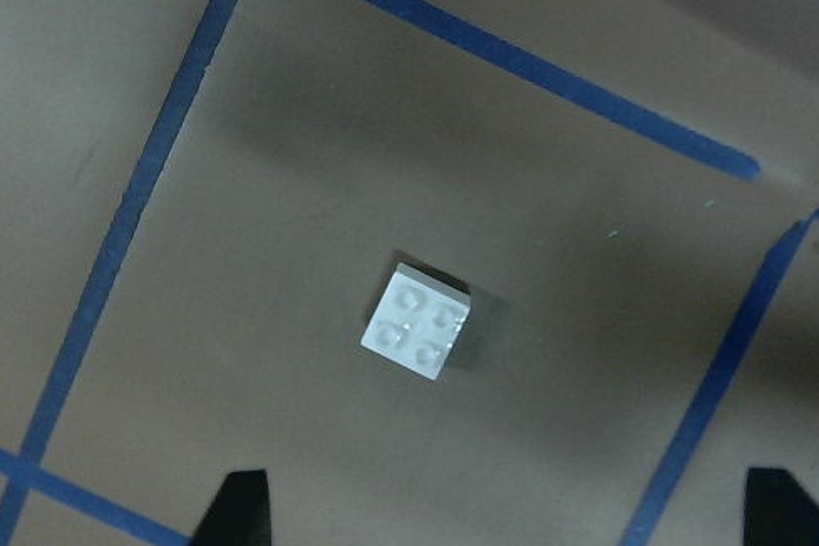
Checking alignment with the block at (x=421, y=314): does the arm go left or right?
For the block at (x=421, y=314), it's left.
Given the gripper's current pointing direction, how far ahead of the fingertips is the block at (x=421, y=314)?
About 5 inches along the axis.
